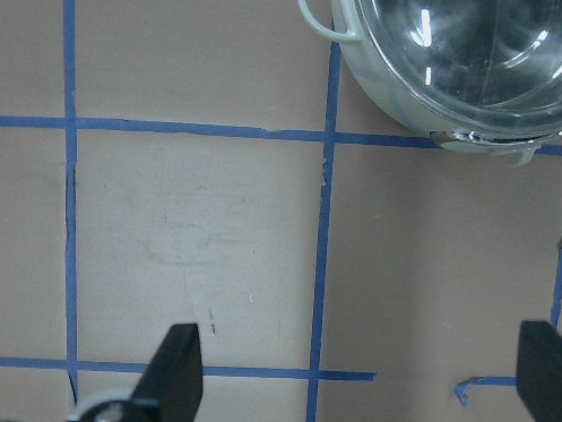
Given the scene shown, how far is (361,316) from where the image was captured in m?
0.52

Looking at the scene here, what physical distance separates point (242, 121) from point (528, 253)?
0.31 metres

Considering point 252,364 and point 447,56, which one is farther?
point 252,364

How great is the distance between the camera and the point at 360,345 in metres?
0.52

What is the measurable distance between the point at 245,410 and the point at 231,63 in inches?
13.37

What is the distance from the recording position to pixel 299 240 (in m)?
0.51

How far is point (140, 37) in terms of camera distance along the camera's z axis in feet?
1.60

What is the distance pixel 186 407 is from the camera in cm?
13.0

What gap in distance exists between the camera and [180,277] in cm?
52.1

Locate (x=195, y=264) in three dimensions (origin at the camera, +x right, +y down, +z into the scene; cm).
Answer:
(-8.2, 5.1, 51.8)

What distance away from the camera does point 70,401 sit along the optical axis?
0.54m

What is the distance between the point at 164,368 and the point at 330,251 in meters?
0.40

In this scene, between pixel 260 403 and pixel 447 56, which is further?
pixel 260 403

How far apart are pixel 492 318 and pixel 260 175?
27.0cm

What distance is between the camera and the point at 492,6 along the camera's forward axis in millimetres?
415

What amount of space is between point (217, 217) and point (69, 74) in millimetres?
186

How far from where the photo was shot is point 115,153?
19.86 inches

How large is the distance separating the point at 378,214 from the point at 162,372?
1.329 ft

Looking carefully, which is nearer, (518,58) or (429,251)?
(518,58)

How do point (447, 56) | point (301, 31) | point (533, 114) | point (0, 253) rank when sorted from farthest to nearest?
point (0, 253) → point (301, 31) → point (447, 56) → point (533, 114)

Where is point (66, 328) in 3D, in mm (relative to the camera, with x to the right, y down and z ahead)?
(-209, 115, 533)

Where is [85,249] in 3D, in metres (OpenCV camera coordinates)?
(-0.186, 0.037, 0.520)

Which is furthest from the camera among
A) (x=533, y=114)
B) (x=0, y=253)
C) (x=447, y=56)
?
(x=0, y=253)
